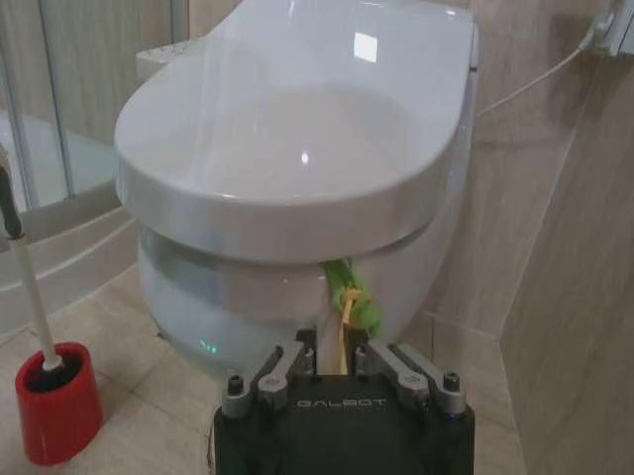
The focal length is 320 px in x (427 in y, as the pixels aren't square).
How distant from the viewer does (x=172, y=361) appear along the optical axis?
708 millimetres

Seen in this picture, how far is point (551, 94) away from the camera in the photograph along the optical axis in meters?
0.695

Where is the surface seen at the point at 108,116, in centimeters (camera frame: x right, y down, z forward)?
(-57.1, -25.9, 86.1)

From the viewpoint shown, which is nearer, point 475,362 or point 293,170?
point 293,170

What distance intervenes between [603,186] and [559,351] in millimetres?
223

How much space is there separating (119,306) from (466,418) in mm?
885

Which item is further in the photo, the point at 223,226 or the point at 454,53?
the point at 454,53

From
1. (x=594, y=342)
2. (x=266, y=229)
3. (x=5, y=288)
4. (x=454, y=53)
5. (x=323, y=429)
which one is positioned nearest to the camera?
(x=323, y=429)

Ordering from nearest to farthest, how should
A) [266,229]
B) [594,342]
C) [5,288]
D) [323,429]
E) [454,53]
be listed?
[323,429] → [266,229] → [454,53] → [594,342] → [5,288]

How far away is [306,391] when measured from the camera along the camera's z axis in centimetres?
13.8

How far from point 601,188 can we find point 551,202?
0.177 m

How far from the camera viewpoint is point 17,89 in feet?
2.146

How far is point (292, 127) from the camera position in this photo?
27.5cm

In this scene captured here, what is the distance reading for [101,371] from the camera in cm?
66.9

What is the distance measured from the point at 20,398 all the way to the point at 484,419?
82.6 cm

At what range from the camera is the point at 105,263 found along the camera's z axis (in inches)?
33.34

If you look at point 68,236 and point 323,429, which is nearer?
point 323,429

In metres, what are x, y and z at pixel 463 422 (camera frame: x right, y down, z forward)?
(0.055, 0.051, 0.123)

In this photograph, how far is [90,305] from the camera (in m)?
0.796

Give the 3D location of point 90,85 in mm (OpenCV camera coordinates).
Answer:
(-574, -298, 798)

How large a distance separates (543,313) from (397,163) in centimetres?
56.8

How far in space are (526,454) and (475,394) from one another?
13.8 centimetres

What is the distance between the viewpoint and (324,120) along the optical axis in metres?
0.285
